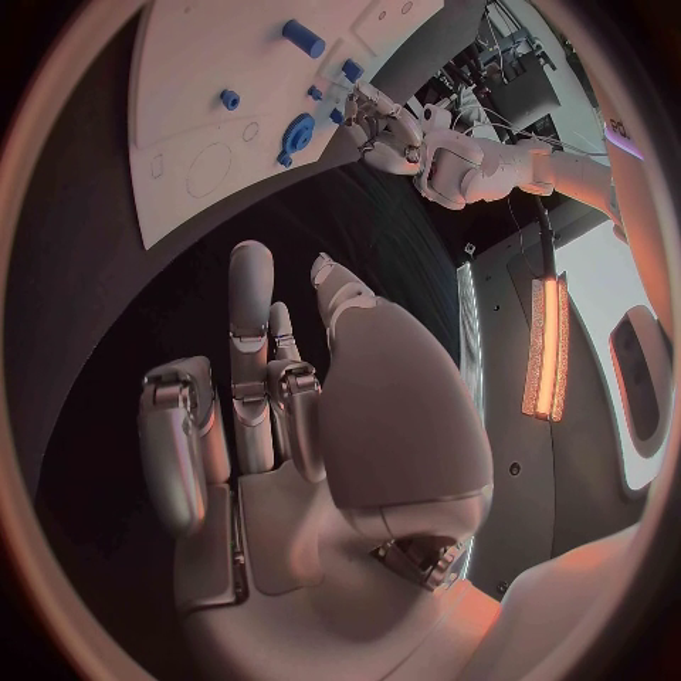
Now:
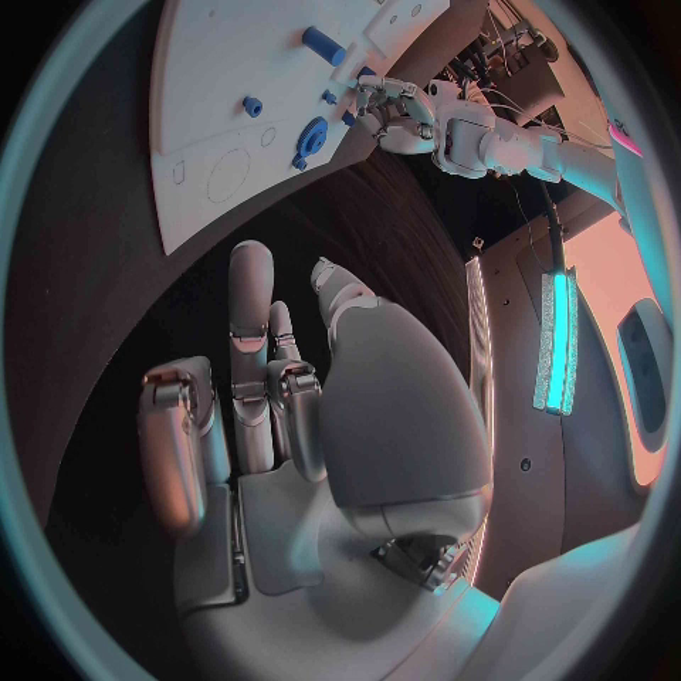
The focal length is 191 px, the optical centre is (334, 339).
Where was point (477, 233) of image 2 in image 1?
[469, 239]
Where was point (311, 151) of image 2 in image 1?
[297, 147]
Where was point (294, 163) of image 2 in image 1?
[279, 160]
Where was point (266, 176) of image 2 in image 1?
[249, 172]
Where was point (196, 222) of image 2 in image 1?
[176, 216]
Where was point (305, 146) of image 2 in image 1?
[290, 143]
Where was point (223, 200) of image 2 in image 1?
[204, 195]
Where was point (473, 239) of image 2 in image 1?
[465, 244]
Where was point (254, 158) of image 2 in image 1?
[236, 152]
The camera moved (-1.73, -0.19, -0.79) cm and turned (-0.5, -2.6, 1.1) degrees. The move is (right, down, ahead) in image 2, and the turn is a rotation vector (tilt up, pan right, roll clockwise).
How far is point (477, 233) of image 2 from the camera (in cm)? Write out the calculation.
Same point in image 1: (469, 239)
Lens distortion: too large to triangulate
Estimated depth ≈ 238.8 cm
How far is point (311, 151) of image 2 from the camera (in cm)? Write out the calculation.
Same point in image 1: (297, 147)
Lens distortion: too large to triangulate
Estimated depth ≈ 25.6 cm
